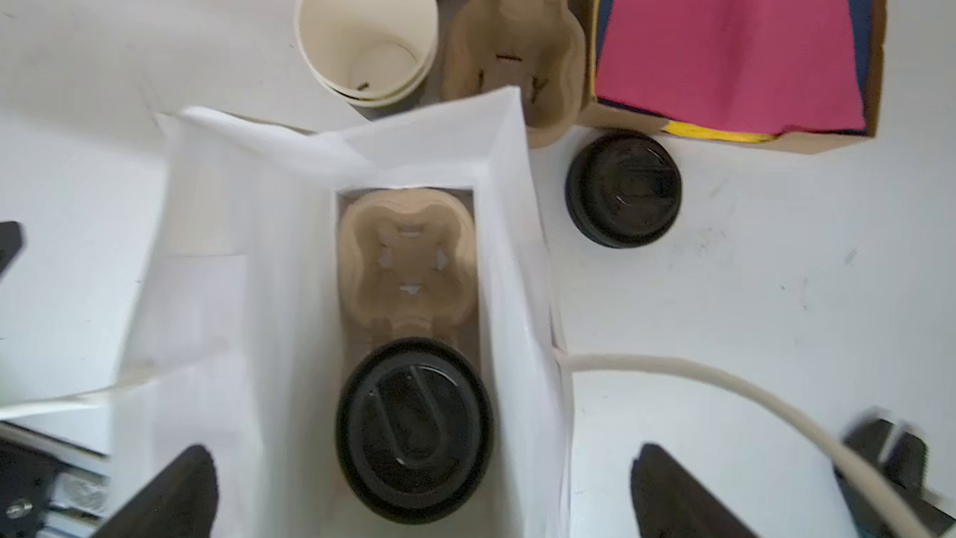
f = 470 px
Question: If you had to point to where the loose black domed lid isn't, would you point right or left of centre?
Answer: Left.

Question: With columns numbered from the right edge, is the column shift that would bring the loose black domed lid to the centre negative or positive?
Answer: Positive.

